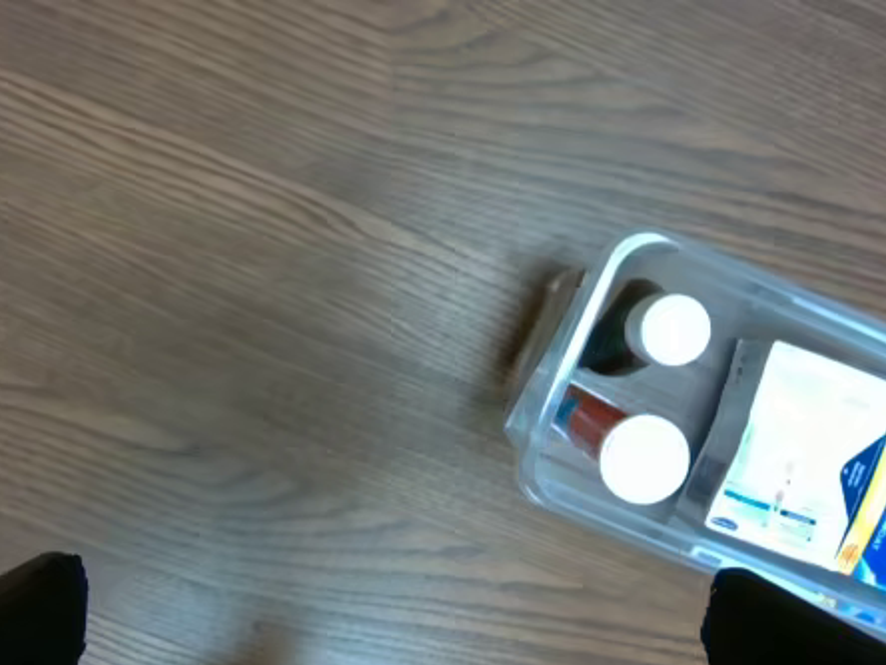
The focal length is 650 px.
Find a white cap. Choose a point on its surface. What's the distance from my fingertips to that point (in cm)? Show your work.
Where the fingertips would meet: at (387, 591), depth ≈ 9.5 cm
White cap: at (645, 446), depth ≈ 24.6 cm
Ahead = object depth - fingertip depth = 24.6 - 9.5 = 15.1 cm
Right of the fingertips ≈ 9.6 cm
Down from the fingertips ≈ -0.2 cm
Straight-line distance = sqrt(ahead^2 + right^2 + down^2) = sqrt(15.1^2 + 9.6^2 + (-0.2)^2) = 17.9 cm
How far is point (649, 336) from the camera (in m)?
0.266
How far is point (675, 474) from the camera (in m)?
0.248
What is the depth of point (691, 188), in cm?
37.9
